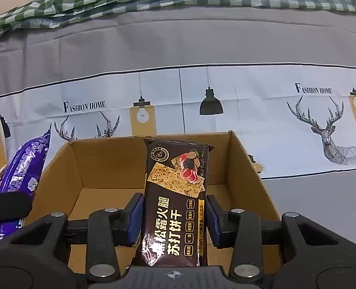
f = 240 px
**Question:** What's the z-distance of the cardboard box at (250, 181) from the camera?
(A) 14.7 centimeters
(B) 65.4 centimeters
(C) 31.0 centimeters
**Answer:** C

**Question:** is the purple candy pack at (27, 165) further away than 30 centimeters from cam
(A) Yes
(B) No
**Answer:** B

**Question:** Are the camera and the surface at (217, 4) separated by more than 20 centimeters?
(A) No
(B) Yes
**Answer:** B

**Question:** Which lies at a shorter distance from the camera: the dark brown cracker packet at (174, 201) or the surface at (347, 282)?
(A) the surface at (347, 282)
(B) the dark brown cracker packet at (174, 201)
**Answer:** A

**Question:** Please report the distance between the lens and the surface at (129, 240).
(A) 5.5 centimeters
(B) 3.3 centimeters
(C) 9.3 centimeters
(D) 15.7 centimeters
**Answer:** C

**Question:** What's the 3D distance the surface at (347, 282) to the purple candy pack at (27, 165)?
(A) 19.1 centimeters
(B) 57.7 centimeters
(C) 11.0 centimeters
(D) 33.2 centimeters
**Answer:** A

